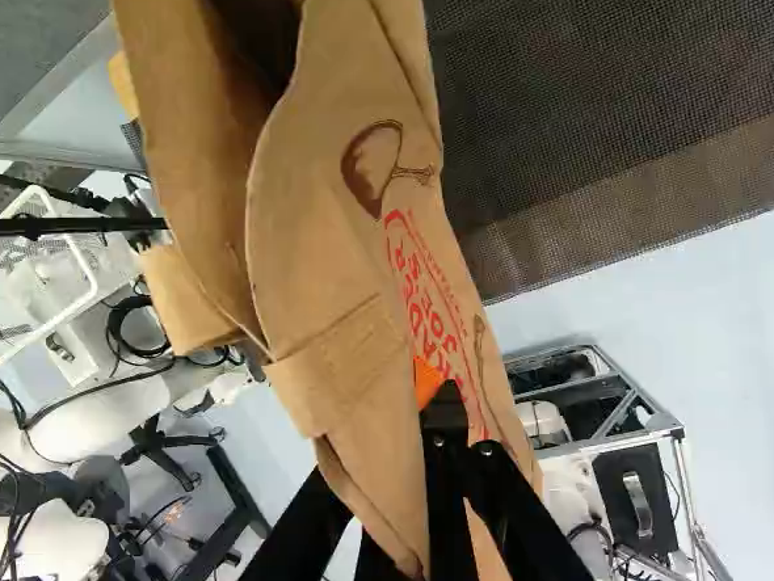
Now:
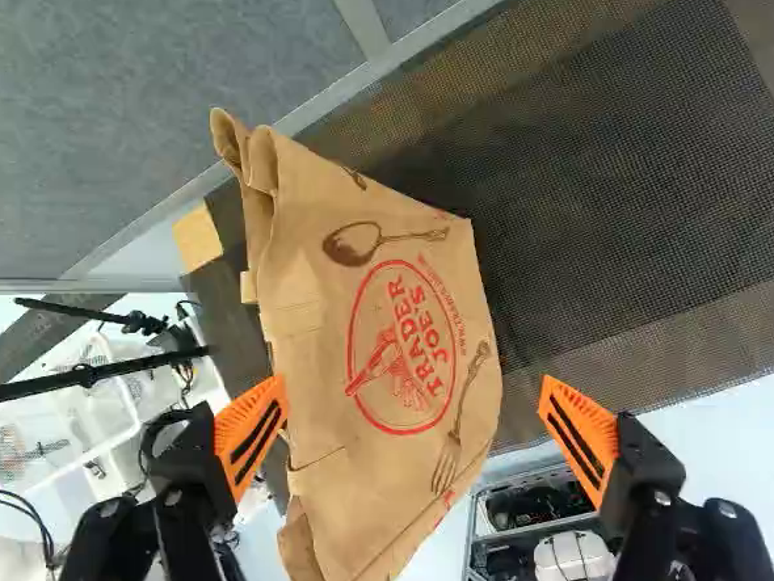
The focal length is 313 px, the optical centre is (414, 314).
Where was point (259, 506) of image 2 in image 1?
[239, 389]
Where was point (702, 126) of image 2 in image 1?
out of view
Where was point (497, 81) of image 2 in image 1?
out of view
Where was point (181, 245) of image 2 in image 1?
[118, 88]
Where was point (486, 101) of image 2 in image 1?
out of view
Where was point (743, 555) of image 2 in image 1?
on the gripper
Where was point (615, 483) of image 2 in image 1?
on the gripper
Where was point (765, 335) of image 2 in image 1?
[730, 185]
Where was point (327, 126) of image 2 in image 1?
out of view
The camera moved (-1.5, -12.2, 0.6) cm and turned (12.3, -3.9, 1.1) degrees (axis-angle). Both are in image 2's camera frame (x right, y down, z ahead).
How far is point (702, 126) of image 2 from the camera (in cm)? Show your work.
Same point in image 1: out of view, so can't triangulate
Depth ≈ 40.3 cm
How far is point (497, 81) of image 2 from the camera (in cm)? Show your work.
Same point in image 1: out of view, so can't triangulate
Depth ≈ 46.0 cm
